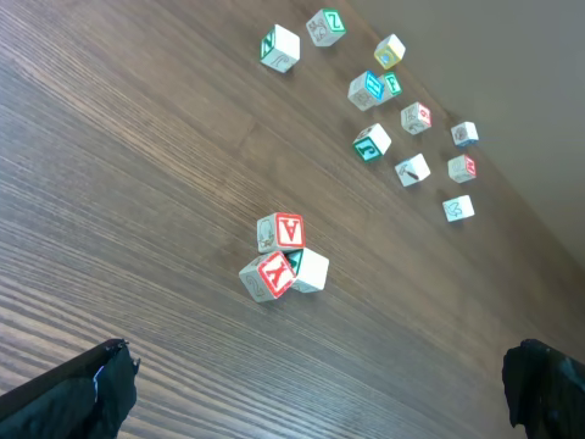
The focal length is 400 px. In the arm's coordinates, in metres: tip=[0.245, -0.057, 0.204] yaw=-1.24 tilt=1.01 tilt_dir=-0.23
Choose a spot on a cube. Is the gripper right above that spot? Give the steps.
Cube: pixel (280, 44)
Spot straight below the gripper: (102, 360)
Error right in the picture: about 0.099 m
Error up in the picture: about 0.297 m
Picture right, in the arm's axes = (cos(yaw), sin(yaw)) = (cos(-1.24), sin(-1.24)) = (0.325, -0.946)
Picture up, in the arm's axes = (-sin(yaw), cos(yaw)) = (0.946, 0.325)
Move = error right * picture right + error up * picture up = 0.099 * (0.325, -0.946) + 0.297 * (0.946, 0.325) = (0.313, 0.003) m
Target = tip + move = (0.245, -0.057) + (0.313, 0.003) = (0.558, -0.054) m
Distance to move = sqrt(0.313^2 + 0.003^2) = 0.313 m
Lined up (within 0.02 m)? 0.313 >= 0.02, so no
